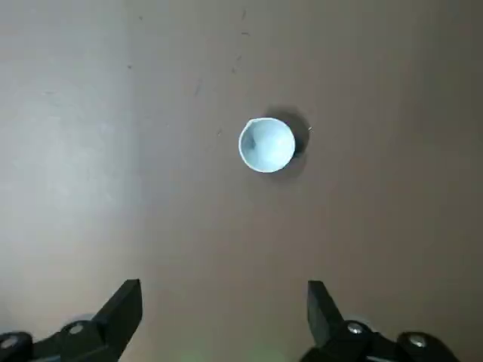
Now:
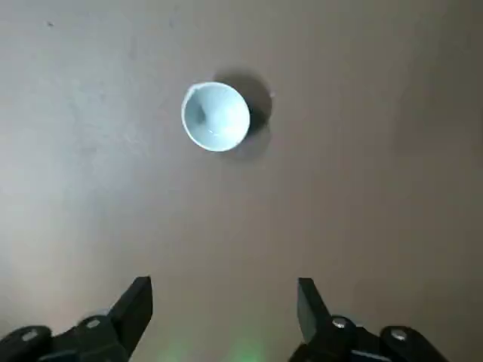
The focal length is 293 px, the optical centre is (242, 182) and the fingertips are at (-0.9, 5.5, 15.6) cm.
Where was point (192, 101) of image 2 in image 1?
[247, 132]
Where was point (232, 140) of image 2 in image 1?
[279, 163]
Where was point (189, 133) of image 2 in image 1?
[243, 158]
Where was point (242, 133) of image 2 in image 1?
[289, 158]
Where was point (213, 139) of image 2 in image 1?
[262, 162]
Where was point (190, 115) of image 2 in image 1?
[245, 143]
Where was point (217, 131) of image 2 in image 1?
[265, 156]
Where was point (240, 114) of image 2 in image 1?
[287, 142]
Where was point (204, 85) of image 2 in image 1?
[259, 120]
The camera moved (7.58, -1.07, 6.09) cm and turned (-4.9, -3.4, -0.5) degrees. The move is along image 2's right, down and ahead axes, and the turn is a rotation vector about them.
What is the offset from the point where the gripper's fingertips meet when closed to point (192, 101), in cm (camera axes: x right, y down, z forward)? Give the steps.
Same point in image 1: (247, 132)
Lens distortion: small
Corrected for the turn = (247, 132) rotated by (4.9, 3.4, 0.5) degrees = (265, 106)
Shift in x = 265 - 192 = 73 px
Pixels from centre = 265 - 242 = 23 px
Depth = (focal length · move right - pixels from centre · move ahead) / shift = (293 · 7.58 - 23 · 6.09) / 73 = (2220.94 - 140.07) / 73 = 2080.87 / 73 = 28.5 cm
Right of the camera = (x - centre x) · depth / focal length = (192 - 242) · 28.5 / 293 = -4.9 cm
Down from the camera = (y - centre y) · depth / focal length = (101 - 182) · 28.5 / 293 = -7.9 cm
From the fingertips = (right, down, depth) - fingertips = (-4.9, -7.9, 28.5) - (-0.9, 5.5, 15.6) = (-4.0, -13.4, 12.9) cm
Between the fingers? no
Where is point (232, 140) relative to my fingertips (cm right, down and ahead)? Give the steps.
Same point in image 1: (279, 163)
Lens distortion: small
Corrected for the turn = (279, 163) rotated by (4.9, 3.4, 0.5) degrees = (298, 138)
Shift in x = 298 - 232 = 66 px
Pixels from centre = 298 - 242 = 56 px
Depth = (focal length · move right - pixels from centre · move ahead) / shift = (293 · 7.58 - 56 · 6.09) / 66 = (2220.94 - 341.04) / 66 = 1879.9 / 66 = 28.5 cm
Right of the camera = (x - centre x) · depth / focal length = (232 - 242) · 28.5 / 293 = -1.0 cm
Down from the camera = (y - centre y) · depth / focal length = (140 - 182) · 28.5 / 293 = -4.1 cm
From the fingertips = (right, down, depth) - fingertips = (-1.0, -4.1, 28.5) - (-0.9, 5.5, 15.6) = (-0.1, -9.6, 12.9) cm
Between the fingers? no
